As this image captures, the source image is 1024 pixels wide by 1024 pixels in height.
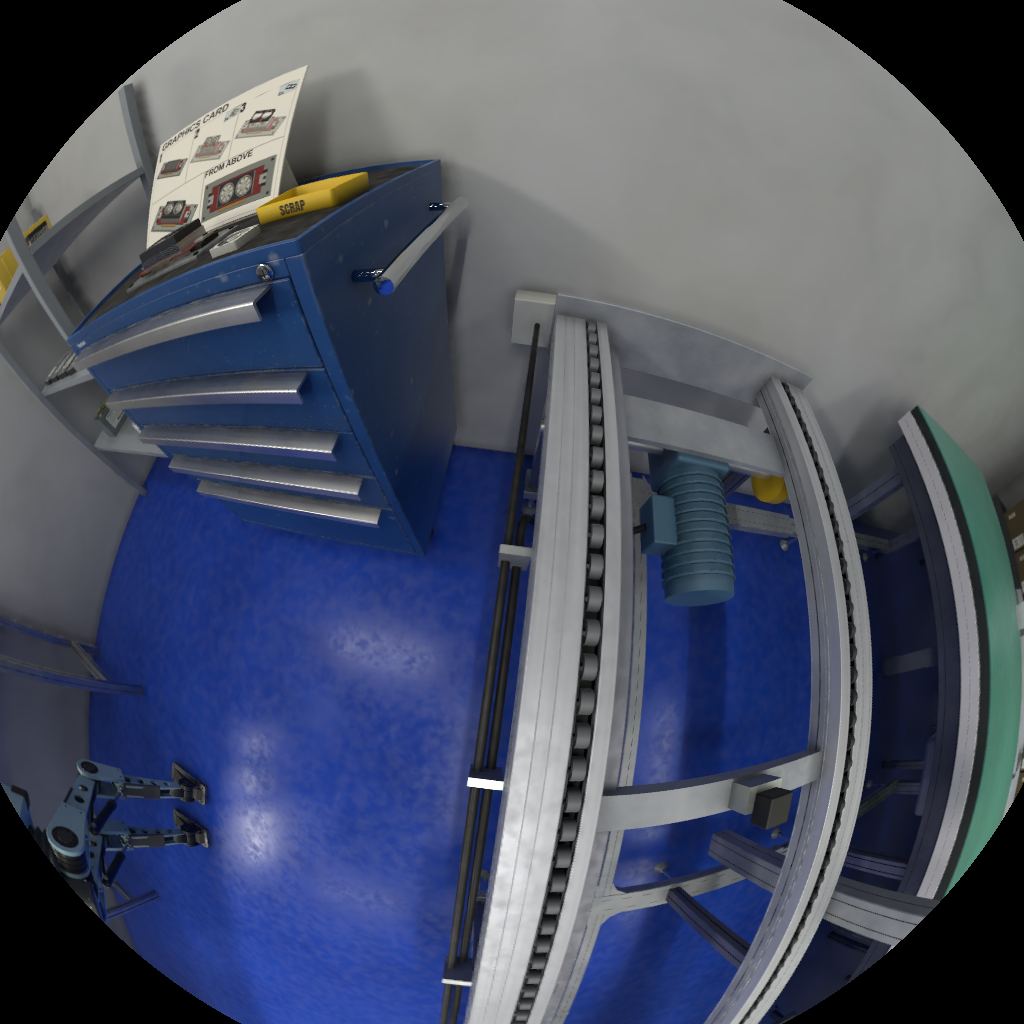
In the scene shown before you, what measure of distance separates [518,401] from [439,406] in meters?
0.28

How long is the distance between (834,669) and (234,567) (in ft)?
5.48

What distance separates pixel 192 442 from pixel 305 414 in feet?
0.99

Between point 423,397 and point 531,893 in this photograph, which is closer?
point 531,893

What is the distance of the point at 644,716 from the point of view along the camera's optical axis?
0.90 m

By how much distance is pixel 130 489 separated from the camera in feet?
3.30

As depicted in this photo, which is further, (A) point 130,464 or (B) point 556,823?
(A) point 130,464

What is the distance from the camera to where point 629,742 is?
71.9 cm

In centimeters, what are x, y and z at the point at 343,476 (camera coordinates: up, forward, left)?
(6.3, 57.3, 30.1)

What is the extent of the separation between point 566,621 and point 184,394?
2.000 feet

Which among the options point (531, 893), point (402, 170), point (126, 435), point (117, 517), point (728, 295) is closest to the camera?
point (531, 893)

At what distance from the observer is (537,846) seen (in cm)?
24.1

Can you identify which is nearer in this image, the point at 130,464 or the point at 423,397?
the point at 423,397

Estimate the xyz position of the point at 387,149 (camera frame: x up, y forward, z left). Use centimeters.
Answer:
(69.2, 37.5, 23.8)

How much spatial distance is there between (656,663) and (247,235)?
134.3cm

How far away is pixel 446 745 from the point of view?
83.9 cm

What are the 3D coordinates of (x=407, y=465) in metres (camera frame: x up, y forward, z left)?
(0.093, 0.671, 0.208)

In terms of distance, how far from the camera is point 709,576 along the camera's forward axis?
1.553 ft

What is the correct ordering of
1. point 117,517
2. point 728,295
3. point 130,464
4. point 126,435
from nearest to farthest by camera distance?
point 728,295, point 126,435, point 117,517, point 130,464

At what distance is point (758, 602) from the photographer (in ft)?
3.54

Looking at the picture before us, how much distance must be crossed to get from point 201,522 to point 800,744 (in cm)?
260.8

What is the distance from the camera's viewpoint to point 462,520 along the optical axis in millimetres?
1148

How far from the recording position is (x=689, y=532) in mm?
518
